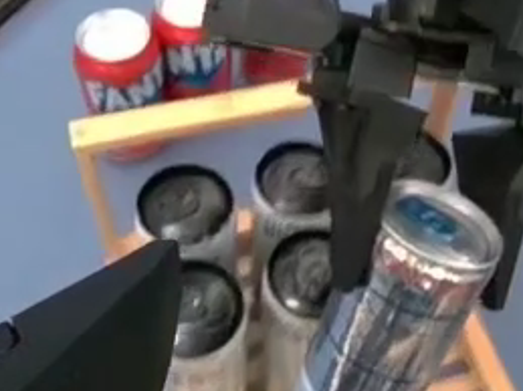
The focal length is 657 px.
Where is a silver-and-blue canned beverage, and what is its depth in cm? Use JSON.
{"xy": [372, 341], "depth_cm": 22.7}
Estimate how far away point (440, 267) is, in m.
0.207
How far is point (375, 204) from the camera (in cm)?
22.2
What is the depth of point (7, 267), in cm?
49.2
